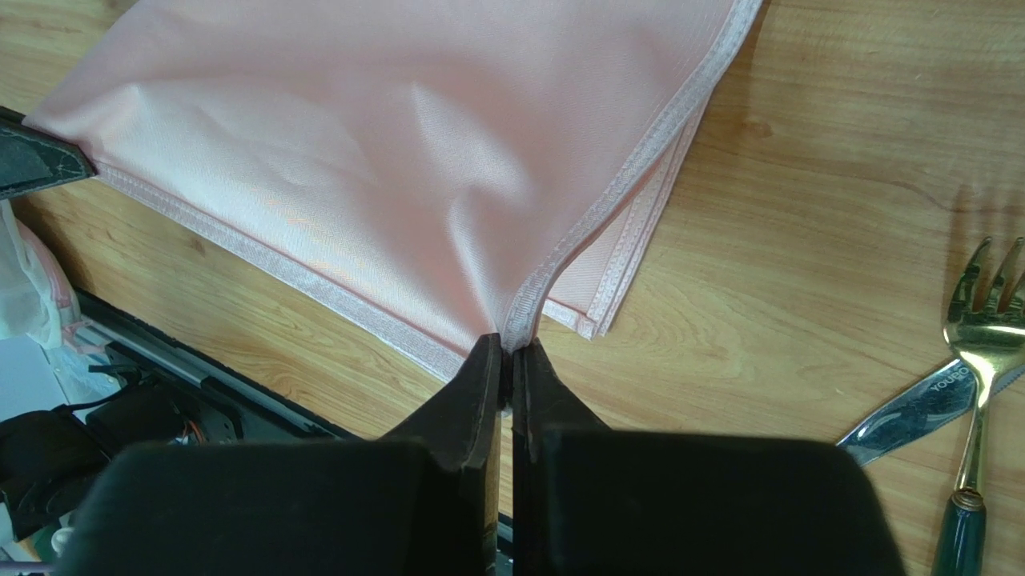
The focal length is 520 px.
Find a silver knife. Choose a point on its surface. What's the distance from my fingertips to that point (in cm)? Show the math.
Where the fingertips would meet: at (503, 345), depth ~ 14.9 cm
Silver knife: at (934, 401), depth ~ 17.8 cm
Forward = object depth - fingertip depth = 17.8 - 14.9 = 2.9 cm
Right of the fingertips ~ 15.0 cm
Down from the fingertips ~ 2.3 cm
Distance = sqrt(forward**2 + right**2 + down**2) = sqrt(2.9**2 + 15.0**2 + 2.3**2) = 15.4 cm
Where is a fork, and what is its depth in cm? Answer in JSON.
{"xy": [983, 330], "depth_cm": 16.3}
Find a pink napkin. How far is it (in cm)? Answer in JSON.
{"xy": [403, 145], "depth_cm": 19.2}
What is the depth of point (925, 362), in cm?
17.7
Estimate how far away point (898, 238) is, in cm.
16.5
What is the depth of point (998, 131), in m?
0.143
